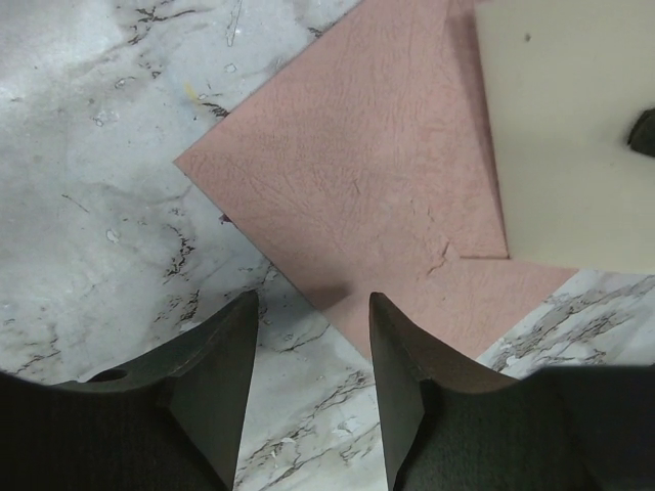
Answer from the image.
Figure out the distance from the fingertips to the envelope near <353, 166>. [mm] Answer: 51 mm
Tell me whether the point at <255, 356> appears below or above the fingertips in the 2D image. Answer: below
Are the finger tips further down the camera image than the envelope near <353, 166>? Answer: yes
